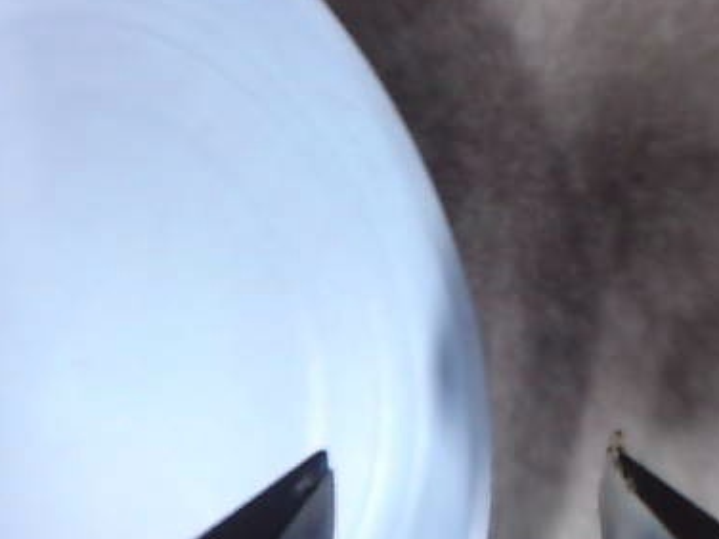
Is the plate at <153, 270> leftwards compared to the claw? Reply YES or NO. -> YES.
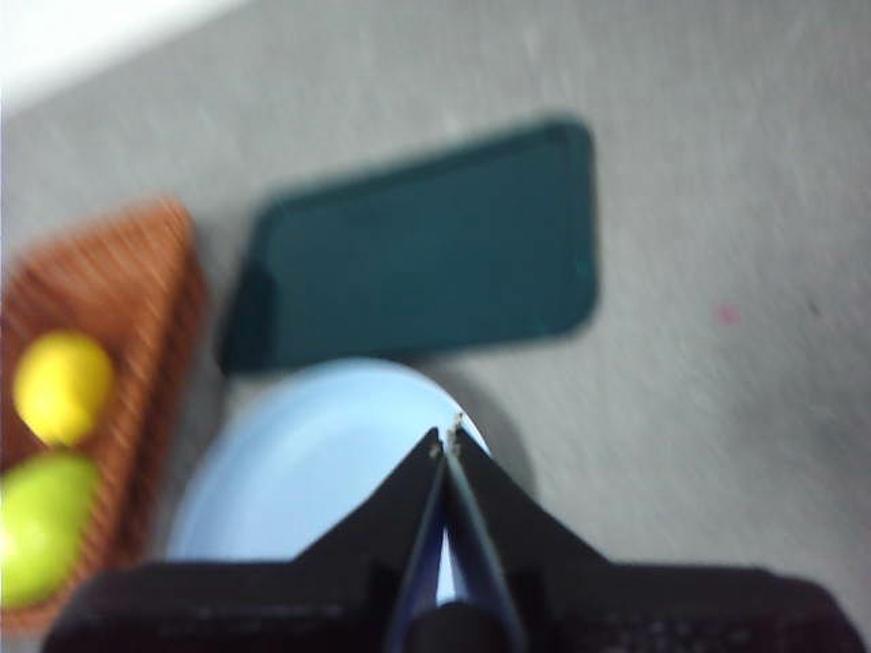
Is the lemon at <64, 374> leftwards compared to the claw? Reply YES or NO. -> YES.
